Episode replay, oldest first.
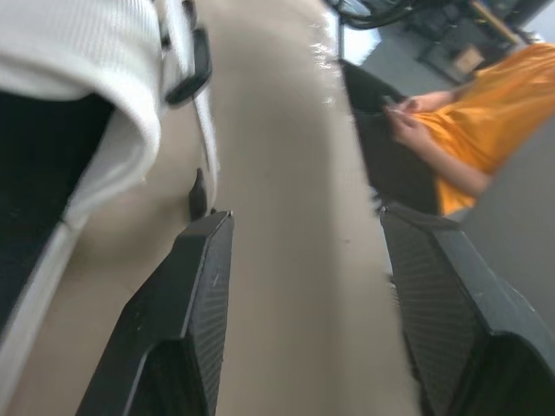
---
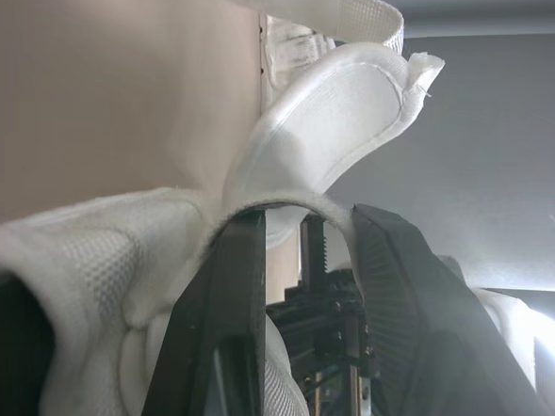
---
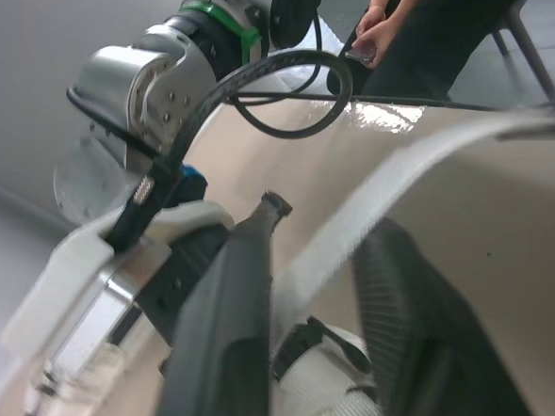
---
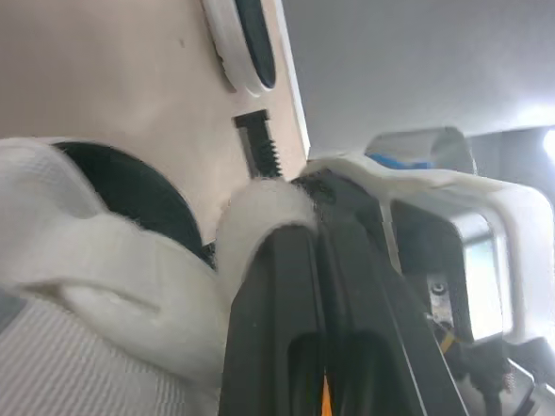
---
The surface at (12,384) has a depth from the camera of 5.8 cm.
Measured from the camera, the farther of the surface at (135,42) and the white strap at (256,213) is the surface at (135,42).
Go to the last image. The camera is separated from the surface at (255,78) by 28.8 cm.
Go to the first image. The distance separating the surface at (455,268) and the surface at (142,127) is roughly 7.5 cm.
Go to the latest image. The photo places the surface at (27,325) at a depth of 6.4 cm.
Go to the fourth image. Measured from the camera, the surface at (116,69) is 15.2 cm away.
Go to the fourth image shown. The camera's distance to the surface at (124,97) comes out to 15.5 cm.
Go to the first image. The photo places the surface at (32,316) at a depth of 9.8 cm.
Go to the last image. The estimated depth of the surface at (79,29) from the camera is 13.4 cm.
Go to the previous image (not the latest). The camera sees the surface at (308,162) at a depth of 32.8 cm.
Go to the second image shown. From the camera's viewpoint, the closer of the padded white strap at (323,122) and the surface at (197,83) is the padded white strap at (323,122).
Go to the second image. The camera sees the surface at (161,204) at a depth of 8.9 cm.
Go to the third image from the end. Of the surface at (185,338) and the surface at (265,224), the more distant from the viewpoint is the surface at (265,224).
